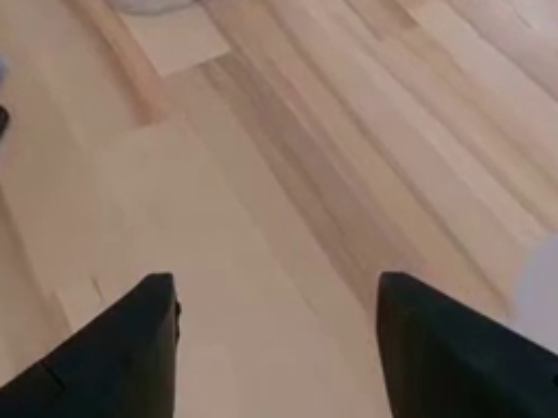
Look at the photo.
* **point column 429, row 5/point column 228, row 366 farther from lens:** Point column 429, row 5.
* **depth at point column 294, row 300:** 0.292 m.
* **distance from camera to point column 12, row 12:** 0.389 m.
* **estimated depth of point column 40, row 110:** 0.348 m.
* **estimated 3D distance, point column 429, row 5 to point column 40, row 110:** 0.220 m.
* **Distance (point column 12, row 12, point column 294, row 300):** 0.239 m.
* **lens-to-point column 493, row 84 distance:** 0.364 m.
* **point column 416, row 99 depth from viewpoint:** 0.357 m.
